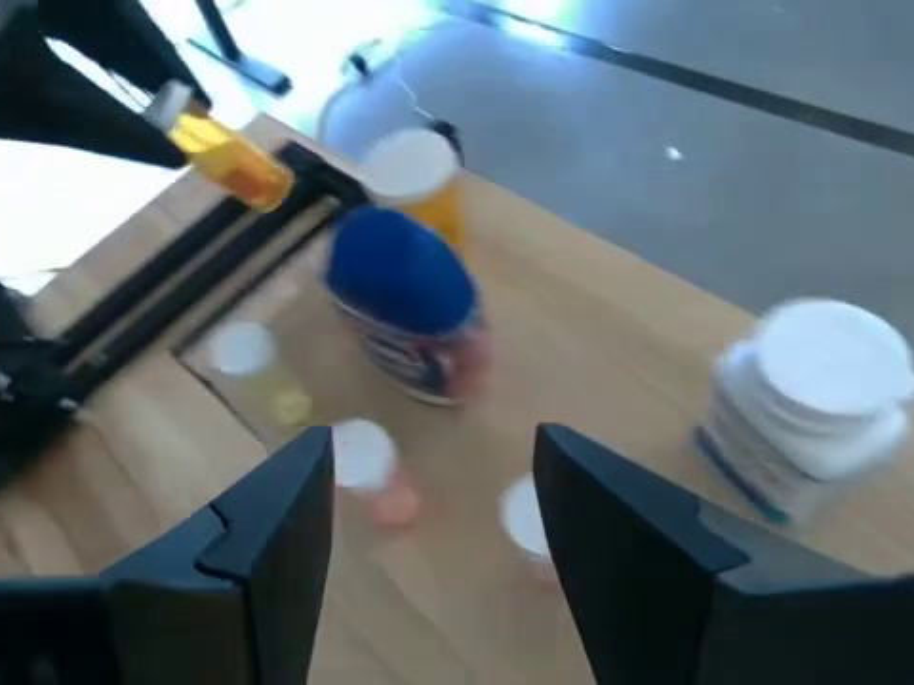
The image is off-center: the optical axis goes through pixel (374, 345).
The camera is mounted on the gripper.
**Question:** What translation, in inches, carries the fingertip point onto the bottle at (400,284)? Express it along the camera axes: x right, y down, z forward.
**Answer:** (-0.2, -1.6, 4.6)

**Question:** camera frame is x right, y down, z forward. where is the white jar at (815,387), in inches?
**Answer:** (4.8, 0.5, 6.8)

